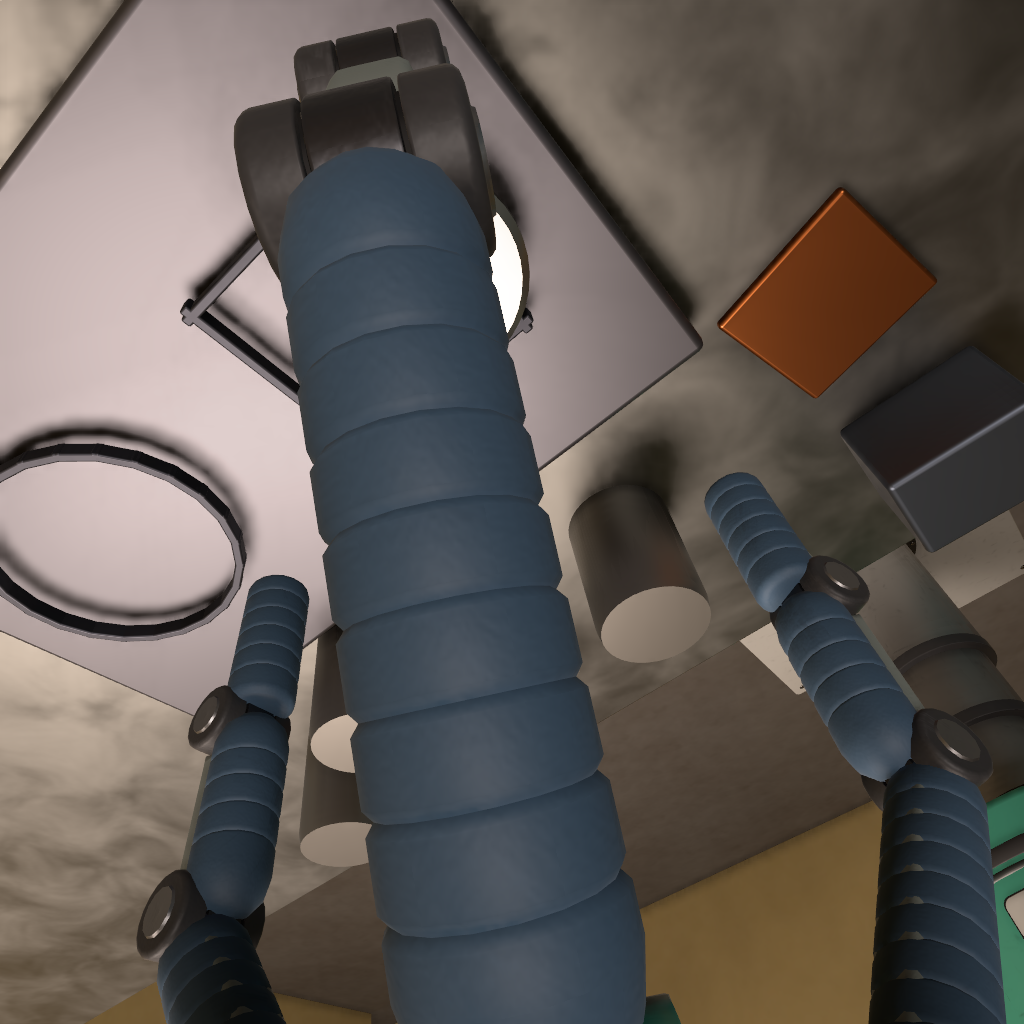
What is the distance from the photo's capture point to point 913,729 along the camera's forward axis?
0.435 ft

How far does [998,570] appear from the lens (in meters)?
1.30

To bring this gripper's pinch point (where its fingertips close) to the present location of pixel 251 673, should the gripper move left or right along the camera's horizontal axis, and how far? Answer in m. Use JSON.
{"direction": "left", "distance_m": 0.051}

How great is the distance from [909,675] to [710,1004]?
204.4 centimetres

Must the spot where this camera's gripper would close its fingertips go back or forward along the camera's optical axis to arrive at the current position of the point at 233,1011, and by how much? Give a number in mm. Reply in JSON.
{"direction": "back", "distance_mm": 62}

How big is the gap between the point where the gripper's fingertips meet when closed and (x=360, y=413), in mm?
129

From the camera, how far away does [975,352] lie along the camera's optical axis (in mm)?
342

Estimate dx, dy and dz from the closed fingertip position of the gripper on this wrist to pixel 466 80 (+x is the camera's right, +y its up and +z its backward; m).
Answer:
(-0.006, 0.119, -0.060)

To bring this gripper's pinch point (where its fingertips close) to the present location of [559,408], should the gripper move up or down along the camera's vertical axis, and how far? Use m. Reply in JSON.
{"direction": "up", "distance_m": 0.026}

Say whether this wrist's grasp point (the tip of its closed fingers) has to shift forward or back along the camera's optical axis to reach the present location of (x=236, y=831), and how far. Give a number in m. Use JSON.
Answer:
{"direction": "back", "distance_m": 0.034}

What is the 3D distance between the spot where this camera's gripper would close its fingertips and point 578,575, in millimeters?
248

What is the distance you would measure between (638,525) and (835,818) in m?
2.65

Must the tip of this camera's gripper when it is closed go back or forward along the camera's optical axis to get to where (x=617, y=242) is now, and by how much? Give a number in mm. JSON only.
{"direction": "forward", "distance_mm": 100}

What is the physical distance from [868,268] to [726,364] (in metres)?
0.07

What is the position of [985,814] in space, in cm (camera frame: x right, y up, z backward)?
(7.9, -5.1, -12.3)

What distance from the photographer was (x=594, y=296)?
28.7 cm

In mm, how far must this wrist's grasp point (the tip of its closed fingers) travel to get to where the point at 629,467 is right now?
205

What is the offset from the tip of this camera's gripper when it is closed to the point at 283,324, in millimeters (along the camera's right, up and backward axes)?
(-78, 52, -103)

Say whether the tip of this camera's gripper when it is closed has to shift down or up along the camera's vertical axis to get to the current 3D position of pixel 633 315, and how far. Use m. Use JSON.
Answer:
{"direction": "up", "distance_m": 0.060}

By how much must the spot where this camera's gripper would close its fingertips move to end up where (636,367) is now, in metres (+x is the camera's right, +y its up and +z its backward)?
(0.061, 0.042, -0.135)
